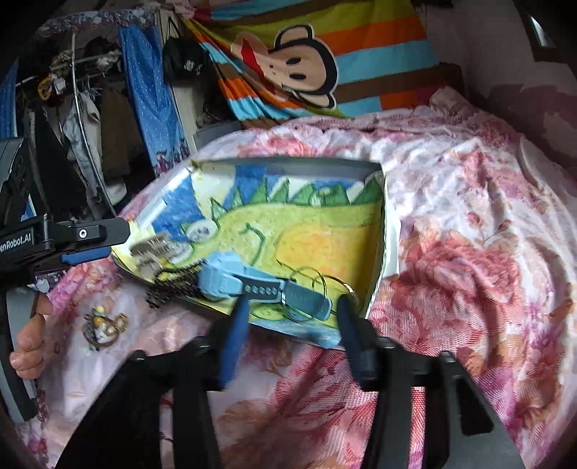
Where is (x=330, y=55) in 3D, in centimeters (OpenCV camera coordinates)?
(26.1, -121.6, 103.6)

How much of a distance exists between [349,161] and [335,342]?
25.4cm

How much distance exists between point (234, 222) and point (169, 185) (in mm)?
178

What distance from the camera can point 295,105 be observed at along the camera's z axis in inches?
46.49

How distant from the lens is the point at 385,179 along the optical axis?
0.791 ft

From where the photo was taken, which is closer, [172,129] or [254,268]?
[254,268]

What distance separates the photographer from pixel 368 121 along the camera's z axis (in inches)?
39.71

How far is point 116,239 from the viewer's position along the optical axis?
12.0cm

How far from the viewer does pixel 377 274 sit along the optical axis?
0.167 meters

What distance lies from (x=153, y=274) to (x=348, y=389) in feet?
0.810

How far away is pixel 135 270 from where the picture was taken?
25.8 cm

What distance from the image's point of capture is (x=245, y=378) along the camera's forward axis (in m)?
0.159

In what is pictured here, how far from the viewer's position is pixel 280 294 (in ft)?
0.607

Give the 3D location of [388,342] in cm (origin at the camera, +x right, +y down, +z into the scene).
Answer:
(3.9, 3.9, 7.5)

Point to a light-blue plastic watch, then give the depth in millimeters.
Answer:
(252,284), 175 millimeters

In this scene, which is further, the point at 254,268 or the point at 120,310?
the point at 120,310

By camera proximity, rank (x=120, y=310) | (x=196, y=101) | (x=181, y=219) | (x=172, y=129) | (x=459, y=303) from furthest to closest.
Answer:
(x=196, y=101), (x=172, y=129), (x=181, y=219), (x=120, y=310), (x=459, y=303)

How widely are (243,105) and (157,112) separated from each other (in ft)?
1.590
